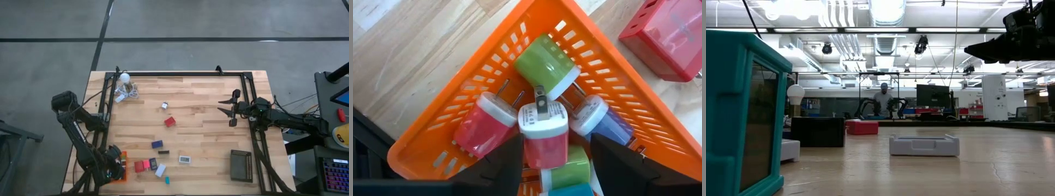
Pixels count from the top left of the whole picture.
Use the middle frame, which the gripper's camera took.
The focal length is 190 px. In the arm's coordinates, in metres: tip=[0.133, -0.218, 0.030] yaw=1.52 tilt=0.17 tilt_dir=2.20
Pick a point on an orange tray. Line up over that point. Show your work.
Orange tray: at (441, 146)
Where the gripper would land: (558, 139)
Offset right in the picture ~ -0.066 m
Offset up in the picture ~ -0.001 m
Picture right, in the arm's axes = (cos(yaw), sin(yaw)) = (cos(1.52), sin(1.52)) = (0.051, 0.999)
Picture up, in the arm's axes = (-sin(yaw), cos(yaw)) = (-0.999, 0.051)
Move = offset right * picture right + offset up * picture up = -0.066 * (0.051, 0.999) + (-0.001) * (-0.999, 0.051) = (-0.002, -0.066) m
Target = tip + move = (0.133, -0.218) + (-0.002, -0.066) = (0.131, -0.284) m
Length of the move = sqrt((-0.002)**2 + (-0.066)**2) = 0.066 m
Lined up already (within 0.02 m)? 0.066 >= 0.02, so no
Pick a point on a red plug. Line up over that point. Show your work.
Red plug: at (542, 137)
Where the gripper would land: (558, 139)
Offset right in the picture ~ -0.011 m
Offset up in the picture ~ 0.008 m
Picture right, in the arm's axes = (cos(yaw), sin(yaw)) = (cos(1.52), sin(1.52)) = (0.051, 0.999)
Picture up, in the arm's axes = (-sin(yaw), cos(yaw)) = (-0.999, 0.051)
Move = offset right * picture right + offset up * picture up = -0.011 * (0.051, 0.999) + 0.008 * (-0.999, 0.051) = (-0.009, -0.011) m
Target = tip + move = (0.133, -0.218) + (-0.009, -0.011) = (0.124, -0.229) m
Length of the move = sqrt((-0.009)**2 + (-0.011)**2) = 0.014 m
Lined up already (within 0.02 m)? 0.014 < 0.02, so yes
